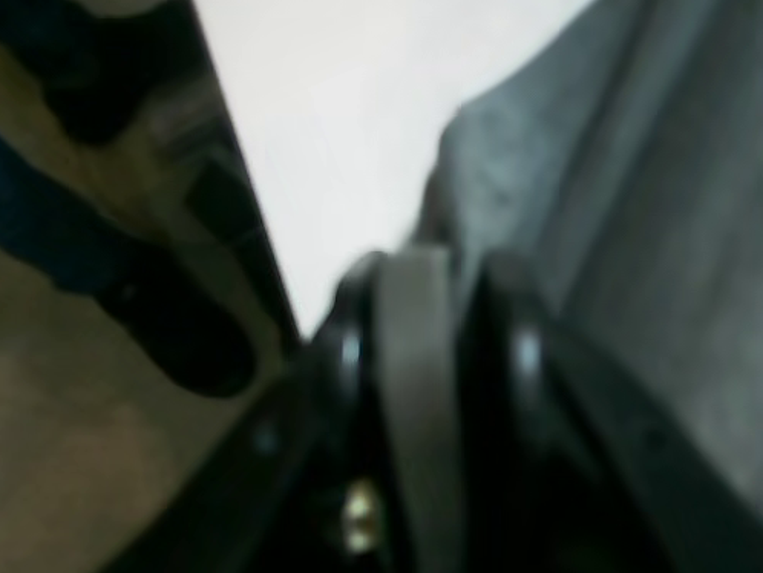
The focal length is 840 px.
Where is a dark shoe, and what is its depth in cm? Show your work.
Pixel: (186, 330)
Edge pixels: (153, 359), (214, 301)
Apparent span = √((214 - 153)² + (359 - 301)²) = 84 px
Physical span ≈ 9.3 cm
Depth = focal length × physical span / apparent span = 840 × 9.3 / 84 = 93.0 cm
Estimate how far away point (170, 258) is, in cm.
94.8
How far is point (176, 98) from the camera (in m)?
1.010
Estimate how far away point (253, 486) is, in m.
0.077
